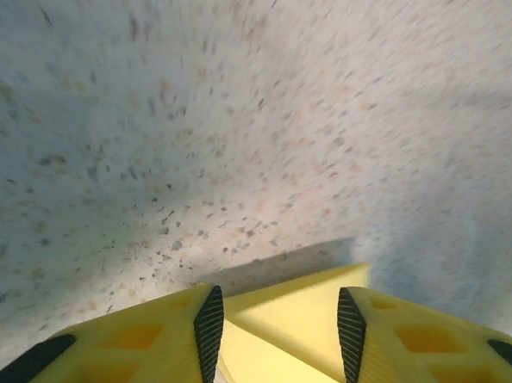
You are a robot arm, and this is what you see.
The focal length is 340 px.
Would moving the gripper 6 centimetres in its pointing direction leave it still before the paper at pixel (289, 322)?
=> Nope
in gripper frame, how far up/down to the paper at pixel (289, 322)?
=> 4.1 centimetres down
